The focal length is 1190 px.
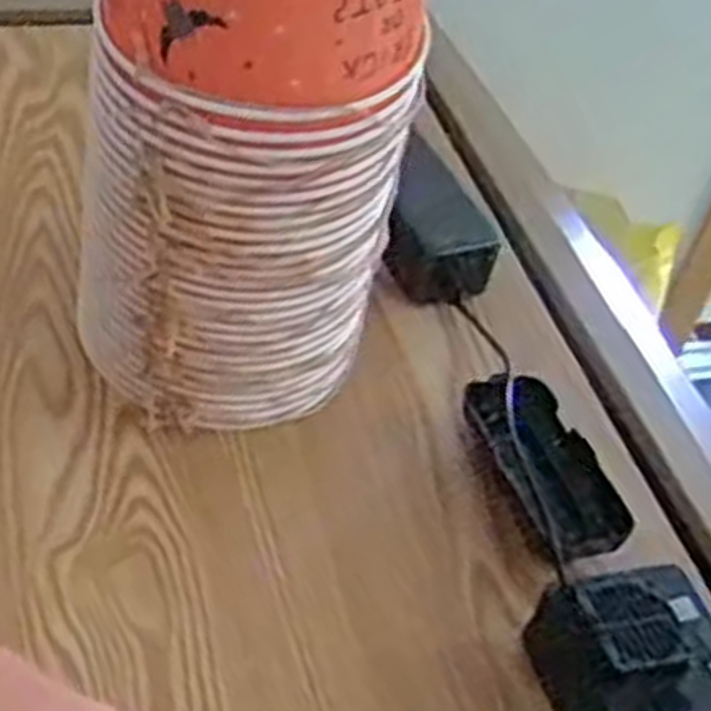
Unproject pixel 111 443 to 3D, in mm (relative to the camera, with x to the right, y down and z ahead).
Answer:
(-132, 48, 647)

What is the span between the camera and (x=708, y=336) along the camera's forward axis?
6.526ft

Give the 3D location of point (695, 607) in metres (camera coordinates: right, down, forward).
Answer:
(0.151, 0.110, 0.600)

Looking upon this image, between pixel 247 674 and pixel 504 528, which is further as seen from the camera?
pixel 504 528

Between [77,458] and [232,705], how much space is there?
152 millimetres

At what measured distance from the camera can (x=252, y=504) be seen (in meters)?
0.645

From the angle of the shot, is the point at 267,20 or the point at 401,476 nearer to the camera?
the point at 267,20

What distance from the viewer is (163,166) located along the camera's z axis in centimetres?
53.6

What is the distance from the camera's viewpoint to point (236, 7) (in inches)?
19.00

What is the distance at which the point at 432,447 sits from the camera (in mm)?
695

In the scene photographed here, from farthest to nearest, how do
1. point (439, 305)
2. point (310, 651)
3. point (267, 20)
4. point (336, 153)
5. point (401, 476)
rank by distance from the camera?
point (439, 305) > point (401, 476) > point (310, 651) > point (336, 153) > point (267, 20)

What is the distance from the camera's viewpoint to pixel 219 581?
23.97 inches

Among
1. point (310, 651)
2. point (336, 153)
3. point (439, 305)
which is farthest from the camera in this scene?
point (439, 305)

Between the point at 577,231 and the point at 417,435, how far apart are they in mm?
234

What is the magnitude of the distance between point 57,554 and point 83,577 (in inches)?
0.72

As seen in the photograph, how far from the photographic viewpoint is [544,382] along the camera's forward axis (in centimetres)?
72.7

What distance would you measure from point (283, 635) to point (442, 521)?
0.108 meters

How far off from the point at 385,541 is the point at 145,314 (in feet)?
0.557

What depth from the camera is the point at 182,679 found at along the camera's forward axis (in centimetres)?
57.1

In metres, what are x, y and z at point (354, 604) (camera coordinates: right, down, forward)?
(-0.003, 0.120, 0.620)

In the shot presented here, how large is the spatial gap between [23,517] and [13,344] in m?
0.116

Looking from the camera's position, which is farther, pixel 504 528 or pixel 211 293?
pixel 504 528

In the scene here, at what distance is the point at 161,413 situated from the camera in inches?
25.69
